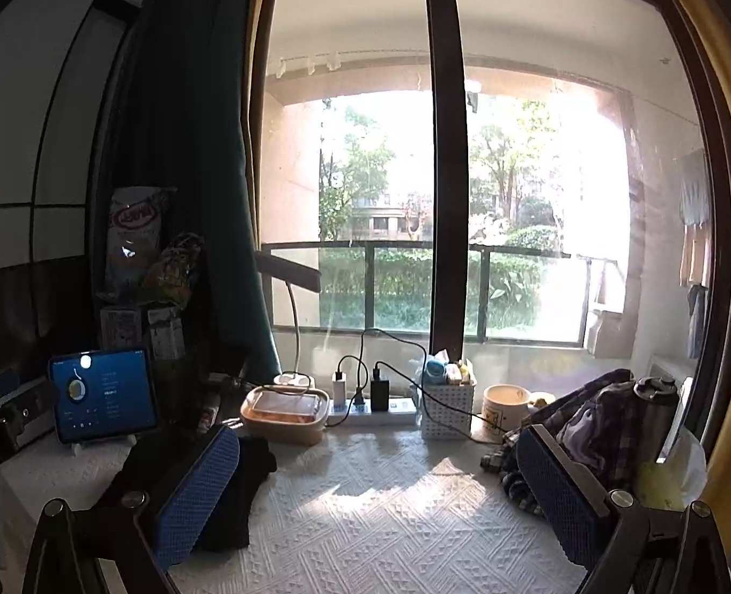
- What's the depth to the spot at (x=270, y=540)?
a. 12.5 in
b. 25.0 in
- a
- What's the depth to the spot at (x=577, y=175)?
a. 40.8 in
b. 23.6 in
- b
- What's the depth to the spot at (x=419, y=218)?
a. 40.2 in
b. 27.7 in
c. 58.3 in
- b
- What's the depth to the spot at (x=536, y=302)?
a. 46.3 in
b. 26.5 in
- b
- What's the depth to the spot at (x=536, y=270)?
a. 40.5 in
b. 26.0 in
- b
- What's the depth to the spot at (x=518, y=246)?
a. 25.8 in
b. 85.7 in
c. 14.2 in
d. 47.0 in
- a
